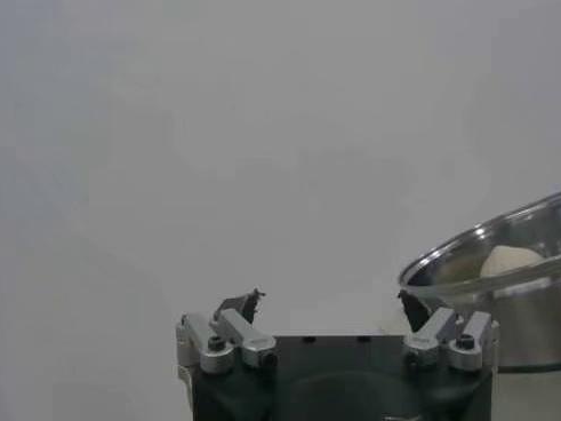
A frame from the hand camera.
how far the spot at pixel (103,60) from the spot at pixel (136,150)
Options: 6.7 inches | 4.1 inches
6.7 inches
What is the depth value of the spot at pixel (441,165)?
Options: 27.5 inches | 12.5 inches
27.5 inches
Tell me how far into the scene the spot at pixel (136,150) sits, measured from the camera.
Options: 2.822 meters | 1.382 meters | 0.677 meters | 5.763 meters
0.677 meters
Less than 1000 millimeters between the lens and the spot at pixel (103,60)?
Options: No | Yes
Yes
